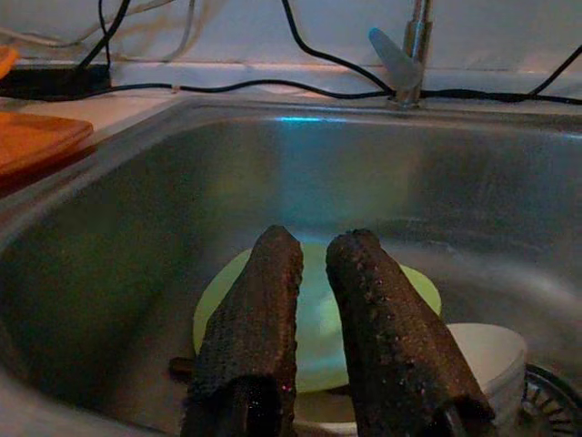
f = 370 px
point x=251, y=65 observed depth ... 46.5 cm.
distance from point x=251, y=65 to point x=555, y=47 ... 35.5 cm.
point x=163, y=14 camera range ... 44.9 cm.
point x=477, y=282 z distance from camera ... 40.7 cm.
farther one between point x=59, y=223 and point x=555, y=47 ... Point x=555, y=47.
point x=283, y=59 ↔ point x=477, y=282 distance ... 35.5 cm.
